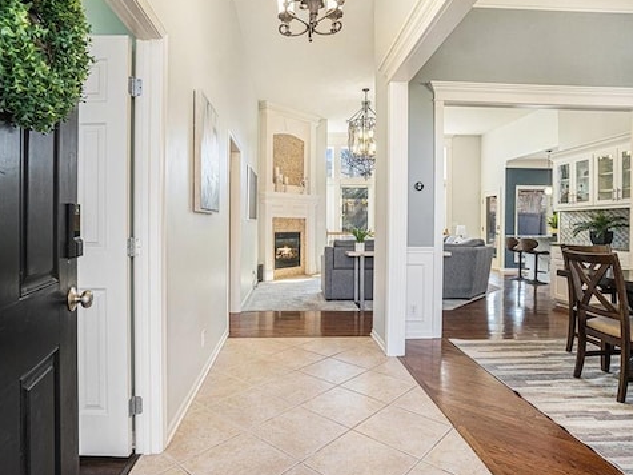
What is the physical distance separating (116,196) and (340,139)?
887cm

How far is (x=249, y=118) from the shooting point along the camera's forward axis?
621 cm

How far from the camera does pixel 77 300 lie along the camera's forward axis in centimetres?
112

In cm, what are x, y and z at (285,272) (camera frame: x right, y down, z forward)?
(-66, 74, 817)

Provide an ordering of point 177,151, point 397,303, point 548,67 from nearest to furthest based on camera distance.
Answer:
point 177,151, point 397,303, point 548,67

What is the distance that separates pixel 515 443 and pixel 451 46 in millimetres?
3495

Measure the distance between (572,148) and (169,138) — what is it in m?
6.52

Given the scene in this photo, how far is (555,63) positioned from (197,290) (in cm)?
415

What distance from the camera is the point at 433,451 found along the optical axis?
6.47 ft

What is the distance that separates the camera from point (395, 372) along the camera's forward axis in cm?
301

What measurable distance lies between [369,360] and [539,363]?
136cm

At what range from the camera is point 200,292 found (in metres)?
2.76

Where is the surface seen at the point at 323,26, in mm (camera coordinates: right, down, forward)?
(74, -2557, 4672)

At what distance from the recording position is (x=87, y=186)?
1801 millimetres

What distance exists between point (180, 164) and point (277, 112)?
6.01 m

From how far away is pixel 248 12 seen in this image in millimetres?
4470

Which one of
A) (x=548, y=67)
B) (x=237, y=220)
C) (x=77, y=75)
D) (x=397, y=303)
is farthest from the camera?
(x=237, y=220)

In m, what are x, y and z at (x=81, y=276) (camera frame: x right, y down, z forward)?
(-1.12, 0.19, 1.82)

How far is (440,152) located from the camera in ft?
12.9

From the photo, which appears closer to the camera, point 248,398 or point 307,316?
point 248,398

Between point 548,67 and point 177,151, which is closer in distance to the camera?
point 177,151

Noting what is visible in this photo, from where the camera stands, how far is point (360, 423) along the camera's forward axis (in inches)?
88.1

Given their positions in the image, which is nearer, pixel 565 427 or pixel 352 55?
pixel 565 427
